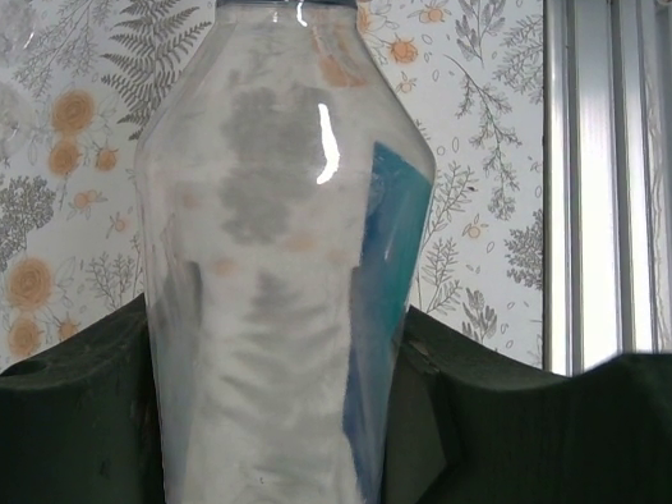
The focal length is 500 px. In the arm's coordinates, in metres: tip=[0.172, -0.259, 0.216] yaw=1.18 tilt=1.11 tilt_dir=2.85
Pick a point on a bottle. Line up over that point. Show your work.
Bottle: pixel (276, 261)
Spot straight below the gripper: (275, 275)
Offset right in the image ≈ 0.015 m
Offset up in the image ≈ -0.006 m (measured parallel to the ground, though from here the point appears above the landing spot)
Image right, in the arm's axes = (cos(yaw), sin(yaw)) = (cos(1.18), sin(1.18)) = (0.381, 0.925)
Image up, in the arm's axes = (-sin(yaw), cos(yaw)) = (-0.925, 0.381)
Move = offset right · image right + offset up · image up = 0.015 · (0.381, 0.925) + (-0.006) · (-0.925, 0.381) = (0.011, 0.012) m
New position = tip + move = (0.172, -0.259) + (0.011, 0.012) = (0.183, -0.247) m
Distance to move = √(0.011² + 0.012²) = 0.016 m
Lined up before moving (within 0.02 m)? 0.016 < 0.02, so yes
